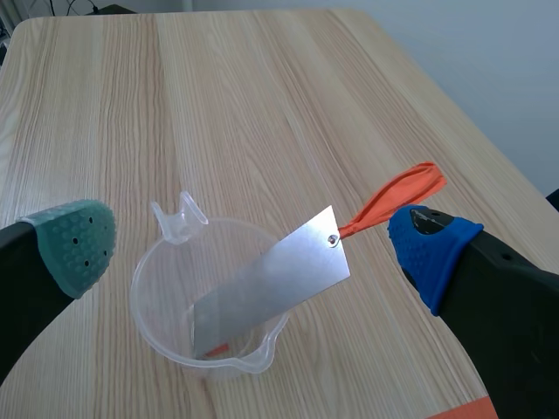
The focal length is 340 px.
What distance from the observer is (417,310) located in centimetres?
28.8

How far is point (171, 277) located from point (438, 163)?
32.4 centimetres

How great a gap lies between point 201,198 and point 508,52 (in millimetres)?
520

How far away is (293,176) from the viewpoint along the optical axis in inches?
14.71

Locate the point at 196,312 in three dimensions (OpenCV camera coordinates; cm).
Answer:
(-6.7, 7.9, 25.9)

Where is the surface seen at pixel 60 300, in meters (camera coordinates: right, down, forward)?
(-0.060, 0.025, 0.090)

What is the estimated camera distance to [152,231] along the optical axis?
316 millimetres

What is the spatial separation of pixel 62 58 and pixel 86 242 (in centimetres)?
51.5

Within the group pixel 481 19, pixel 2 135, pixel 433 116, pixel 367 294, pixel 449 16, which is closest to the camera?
pixel 367 294

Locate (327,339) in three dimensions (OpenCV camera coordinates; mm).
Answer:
(34, 104, 268)

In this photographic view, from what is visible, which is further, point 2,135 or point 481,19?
point 481,19

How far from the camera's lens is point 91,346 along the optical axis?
0.824 feet

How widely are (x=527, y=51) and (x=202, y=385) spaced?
61.0 cm

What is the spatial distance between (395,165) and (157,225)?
268 mm

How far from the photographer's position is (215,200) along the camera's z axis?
34.5 centimetres

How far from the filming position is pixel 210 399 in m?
0.236

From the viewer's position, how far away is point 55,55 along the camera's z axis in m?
0.484

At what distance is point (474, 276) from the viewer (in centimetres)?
8.3

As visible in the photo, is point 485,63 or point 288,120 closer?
point 288,120

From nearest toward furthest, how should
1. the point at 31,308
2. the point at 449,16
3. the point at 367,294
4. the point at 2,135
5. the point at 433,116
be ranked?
1. the point at 31,308
2. the point at 367,294
3. the point at 2,135
4. the point at 433,116
5. the point at 449,16

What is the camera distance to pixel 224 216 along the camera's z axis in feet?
1.098

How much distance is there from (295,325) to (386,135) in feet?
0.890

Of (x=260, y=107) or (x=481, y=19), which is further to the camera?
(x=481, y=19)
